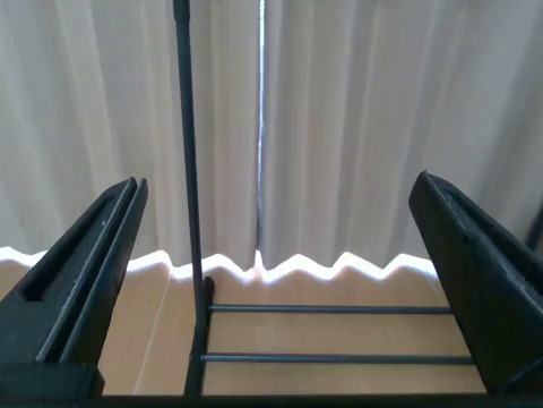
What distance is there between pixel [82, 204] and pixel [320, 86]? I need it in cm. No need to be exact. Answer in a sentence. My estimate is 76 cm.
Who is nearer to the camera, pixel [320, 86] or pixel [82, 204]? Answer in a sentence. It looks like pixel [320, 86] is nearer.
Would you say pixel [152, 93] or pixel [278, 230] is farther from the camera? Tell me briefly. pixel [278, 230]
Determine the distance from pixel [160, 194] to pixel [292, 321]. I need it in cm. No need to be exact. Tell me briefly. Estimated: 52 cm.
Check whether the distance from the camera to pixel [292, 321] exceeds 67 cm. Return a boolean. True
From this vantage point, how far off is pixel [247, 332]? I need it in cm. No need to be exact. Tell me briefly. 96 cm or so.
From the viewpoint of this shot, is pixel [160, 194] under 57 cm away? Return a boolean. False
